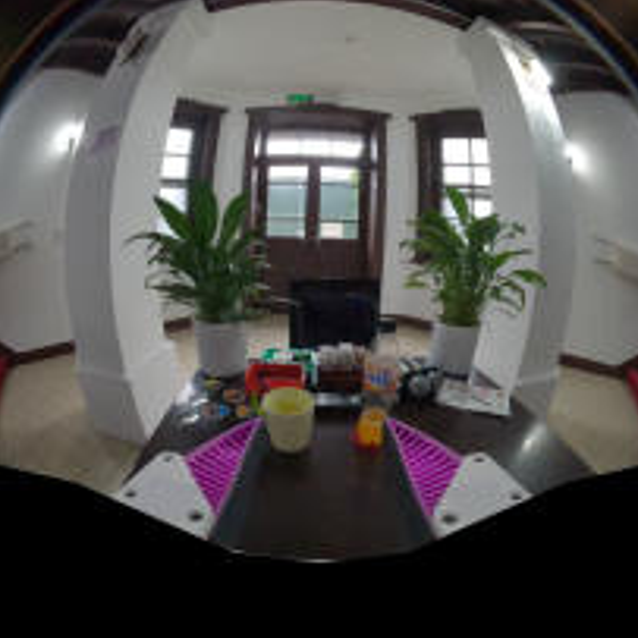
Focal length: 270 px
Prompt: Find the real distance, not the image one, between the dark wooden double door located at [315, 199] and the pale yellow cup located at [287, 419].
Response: 366 centimeters

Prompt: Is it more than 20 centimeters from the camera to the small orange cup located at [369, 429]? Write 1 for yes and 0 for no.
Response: 1

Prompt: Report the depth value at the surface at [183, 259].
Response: 63 centimeters

